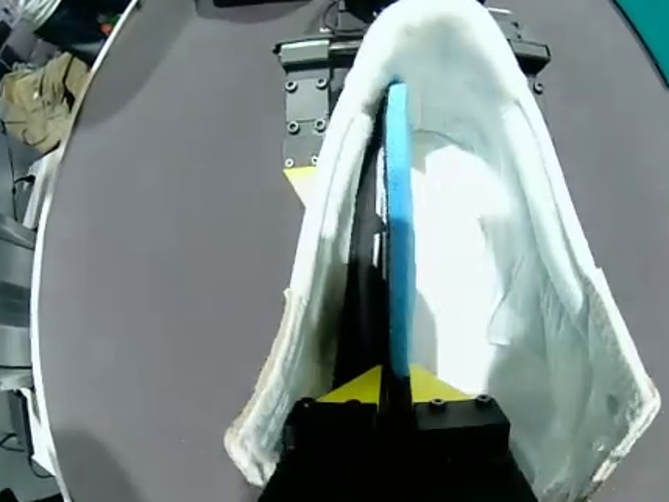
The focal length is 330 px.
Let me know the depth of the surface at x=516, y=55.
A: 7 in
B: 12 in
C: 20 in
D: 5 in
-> D: 5 in
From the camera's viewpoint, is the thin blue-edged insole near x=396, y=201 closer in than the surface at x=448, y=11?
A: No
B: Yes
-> A: No
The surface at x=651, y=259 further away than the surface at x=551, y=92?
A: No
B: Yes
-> A: No
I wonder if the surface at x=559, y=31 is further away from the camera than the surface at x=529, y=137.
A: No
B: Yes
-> B: Yes
